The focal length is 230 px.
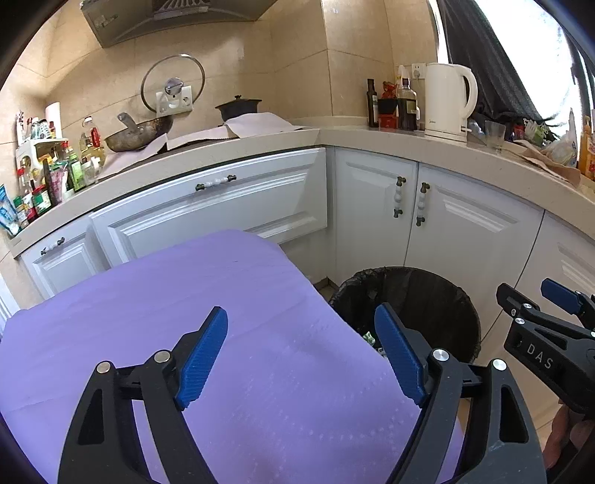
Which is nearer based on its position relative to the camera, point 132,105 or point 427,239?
point 427,239

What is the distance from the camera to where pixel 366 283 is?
0.430 meters

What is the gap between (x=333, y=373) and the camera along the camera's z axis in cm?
18.9

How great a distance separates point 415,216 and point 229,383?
1.878 feet

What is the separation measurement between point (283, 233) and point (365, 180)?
1.098 feet

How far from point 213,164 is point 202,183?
0.238 ft

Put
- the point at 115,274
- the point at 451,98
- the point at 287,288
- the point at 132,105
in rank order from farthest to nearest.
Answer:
1. the point at 132,105
2. the point at 451,98
3. the point at 115,274
4. the point at 287,288

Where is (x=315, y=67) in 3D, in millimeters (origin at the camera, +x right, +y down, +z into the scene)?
(64, -787, 752)

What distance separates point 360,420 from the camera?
0.478ft

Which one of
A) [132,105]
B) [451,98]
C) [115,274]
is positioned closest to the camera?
[115,274]

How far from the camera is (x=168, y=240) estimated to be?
0.576 m

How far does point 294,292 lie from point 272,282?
39 mm

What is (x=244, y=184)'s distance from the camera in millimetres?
641

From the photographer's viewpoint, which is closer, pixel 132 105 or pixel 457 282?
pixel 457 282

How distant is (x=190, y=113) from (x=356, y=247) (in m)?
1.023

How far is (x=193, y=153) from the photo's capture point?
0.544 meters

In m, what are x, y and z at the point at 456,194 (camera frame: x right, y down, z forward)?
(0.362, -0.129, 0.428)

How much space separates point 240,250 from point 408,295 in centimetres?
34.4

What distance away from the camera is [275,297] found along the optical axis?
28.5 centimetres

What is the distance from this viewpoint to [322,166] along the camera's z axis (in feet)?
2.476

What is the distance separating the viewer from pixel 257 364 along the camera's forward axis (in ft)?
0.671

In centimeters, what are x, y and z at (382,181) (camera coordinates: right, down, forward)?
(23.9, -19.9, 61.3)
